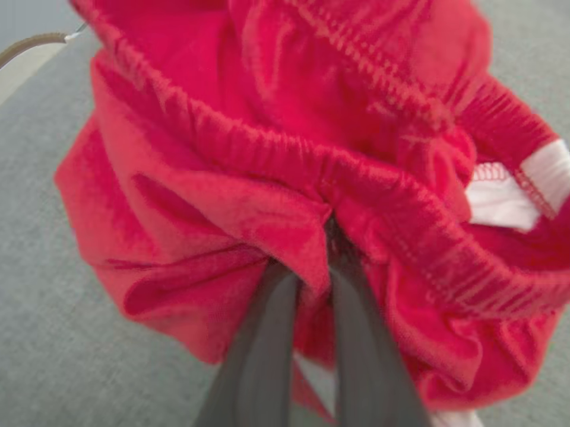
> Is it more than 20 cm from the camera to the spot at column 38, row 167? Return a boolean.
False
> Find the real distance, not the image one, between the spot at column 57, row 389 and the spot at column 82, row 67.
Approx. 11.7 cm.
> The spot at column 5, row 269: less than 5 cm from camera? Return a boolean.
False
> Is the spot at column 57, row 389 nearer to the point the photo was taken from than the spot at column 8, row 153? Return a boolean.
True
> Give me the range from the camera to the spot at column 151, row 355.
Approx. 8.7 cm.
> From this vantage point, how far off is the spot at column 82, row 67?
Approx. 12.0 cm.
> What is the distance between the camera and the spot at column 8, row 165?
Approx. 10.5 cm.
